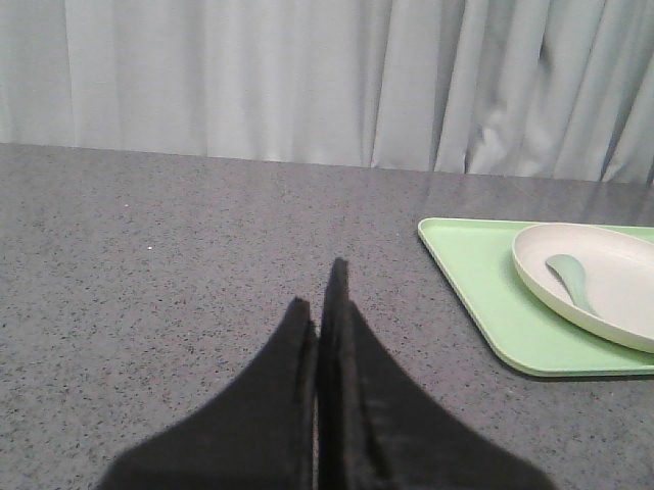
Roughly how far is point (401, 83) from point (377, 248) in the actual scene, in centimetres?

Straight line: 30.2 centimetres.

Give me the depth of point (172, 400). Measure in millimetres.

That's 344 millimetres.

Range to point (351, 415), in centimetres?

It's 7.6 centimetres away.

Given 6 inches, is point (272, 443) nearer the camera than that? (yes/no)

Yes

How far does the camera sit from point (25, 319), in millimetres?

About 398 millimetres from the camera.

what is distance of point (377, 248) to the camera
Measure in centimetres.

It's about 56.9 centimetres away.

